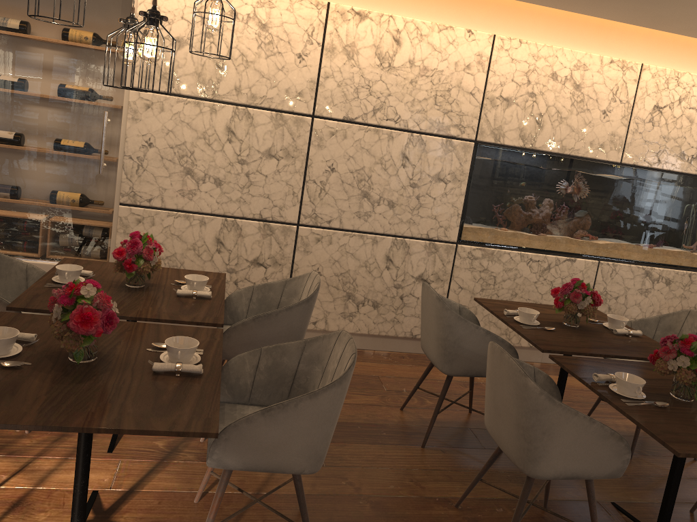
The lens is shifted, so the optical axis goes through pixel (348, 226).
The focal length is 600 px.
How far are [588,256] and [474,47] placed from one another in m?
1.93

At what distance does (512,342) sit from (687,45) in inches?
107

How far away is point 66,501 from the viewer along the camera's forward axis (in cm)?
245

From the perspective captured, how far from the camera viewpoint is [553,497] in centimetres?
302

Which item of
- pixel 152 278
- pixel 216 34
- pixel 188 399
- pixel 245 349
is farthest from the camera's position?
pixel 216 34

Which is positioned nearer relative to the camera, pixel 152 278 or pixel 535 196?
pixel 152 278

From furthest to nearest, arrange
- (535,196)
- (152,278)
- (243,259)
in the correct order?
1. (535,196)
2. (243,259)
3. (152,278)

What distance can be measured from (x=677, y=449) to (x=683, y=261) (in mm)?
3431

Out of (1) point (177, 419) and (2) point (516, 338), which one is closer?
(1) point (177, 419)

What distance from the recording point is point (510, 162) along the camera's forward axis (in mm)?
4642

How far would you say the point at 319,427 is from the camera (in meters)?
2.11

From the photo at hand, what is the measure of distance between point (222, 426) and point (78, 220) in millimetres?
2448

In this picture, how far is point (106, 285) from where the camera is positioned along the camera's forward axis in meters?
3.00

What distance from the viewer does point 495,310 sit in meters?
3.64

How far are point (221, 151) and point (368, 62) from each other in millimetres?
1217

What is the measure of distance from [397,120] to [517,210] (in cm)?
121

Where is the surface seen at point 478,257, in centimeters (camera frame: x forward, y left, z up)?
(471, -101, -25)

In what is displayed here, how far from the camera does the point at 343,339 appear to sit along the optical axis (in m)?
2.38

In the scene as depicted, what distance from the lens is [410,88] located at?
438 cm

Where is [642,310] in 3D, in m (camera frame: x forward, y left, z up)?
(5.08, -2.47, -0.71)

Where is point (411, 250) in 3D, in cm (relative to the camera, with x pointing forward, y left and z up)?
(460, -48, -19)

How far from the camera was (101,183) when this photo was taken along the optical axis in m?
4.14

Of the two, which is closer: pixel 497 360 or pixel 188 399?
pixel 188 399
